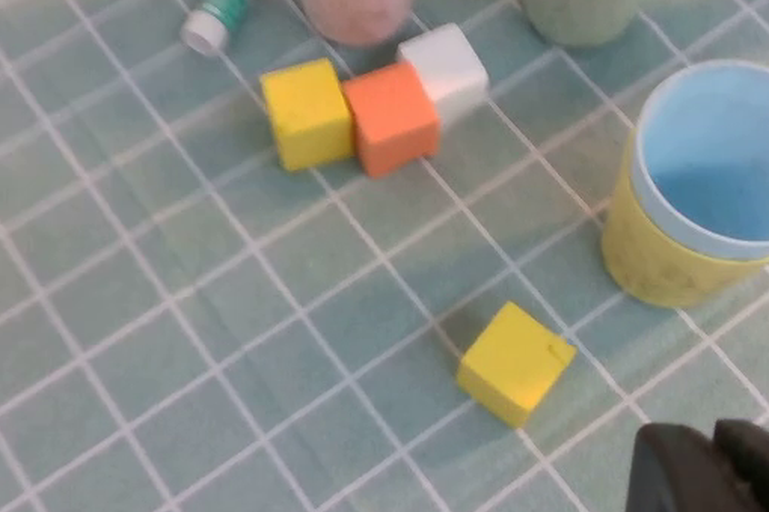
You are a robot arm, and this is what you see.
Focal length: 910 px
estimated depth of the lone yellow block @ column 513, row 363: 0.377 metres
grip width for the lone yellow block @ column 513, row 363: 0.036 metres
